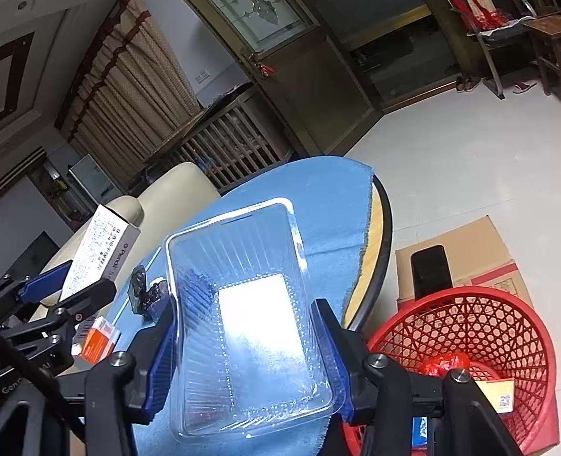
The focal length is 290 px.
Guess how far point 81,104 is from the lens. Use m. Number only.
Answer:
3.40
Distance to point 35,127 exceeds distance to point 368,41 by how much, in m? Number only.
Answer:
1.15
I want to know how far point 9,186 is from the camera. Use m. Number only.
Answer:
3.04
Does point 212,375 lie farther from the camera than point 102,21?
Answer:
No.
